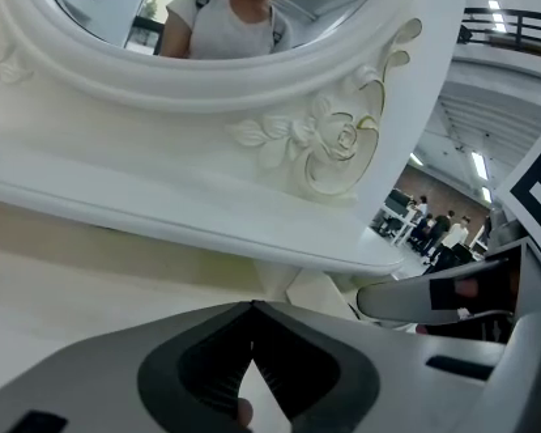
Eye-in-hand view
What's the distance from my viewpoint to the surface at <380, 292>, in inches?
around 5.3 in

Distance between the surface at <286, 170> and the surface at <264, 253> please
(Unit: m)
around 0.140 m

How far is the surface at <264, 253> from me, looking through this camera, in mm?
around 138 mm

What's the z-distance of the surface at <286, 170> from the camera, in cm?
around 24.7 cm

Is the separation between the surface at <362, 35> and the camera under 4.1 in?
nope

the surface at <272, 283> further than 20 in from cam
nope

